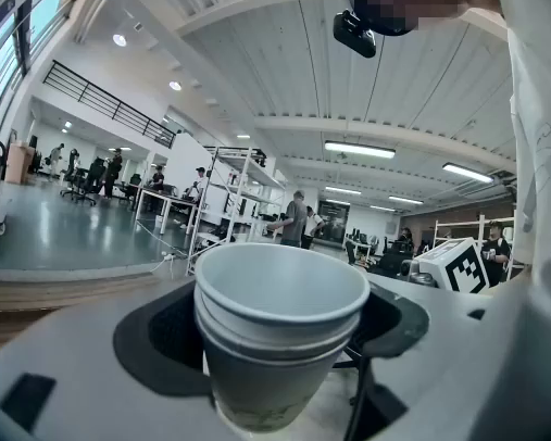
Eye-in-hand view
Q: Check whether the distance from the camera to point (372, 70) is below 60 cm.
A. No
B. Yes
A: A
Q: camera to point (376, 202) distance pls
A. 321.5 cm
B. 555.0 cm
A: B
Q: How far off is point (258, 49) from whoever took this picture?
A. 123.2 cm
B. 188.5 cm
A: A
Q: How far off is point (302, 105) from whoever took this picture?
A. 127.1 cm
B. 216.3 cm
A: B
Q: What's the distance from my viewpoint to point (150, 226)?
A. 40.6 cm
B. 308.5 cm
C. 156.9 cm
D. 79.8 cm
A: B
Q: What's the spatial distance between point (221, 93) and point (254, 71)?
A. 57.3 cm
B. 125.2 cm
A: A
